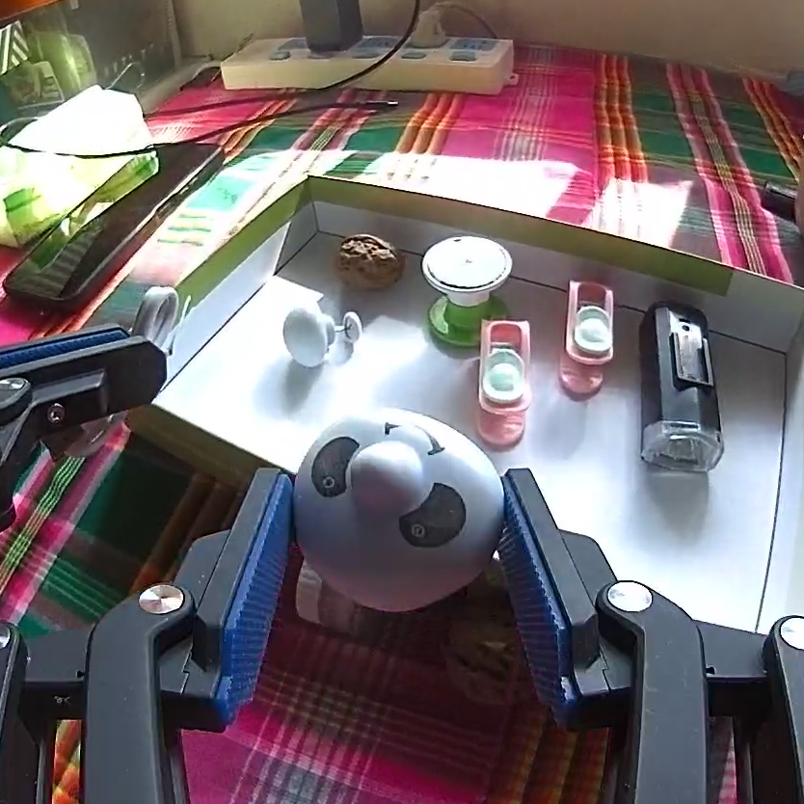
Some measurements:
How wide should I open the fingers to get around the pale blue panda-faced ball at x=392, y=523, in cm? 4.1 cm
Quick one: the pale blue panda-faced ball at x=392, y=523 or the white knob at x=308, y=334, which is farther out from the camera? the white knob
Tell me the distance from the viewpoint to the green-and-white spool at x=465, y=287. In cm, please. 21.5 cm
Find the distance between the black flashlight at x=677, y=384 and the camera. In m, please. 0.185 m
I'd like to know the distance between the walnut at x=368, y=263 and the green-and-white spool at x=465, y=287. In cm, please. 5.2 cm
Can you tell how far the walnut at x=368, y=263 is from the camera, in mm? 250 mm
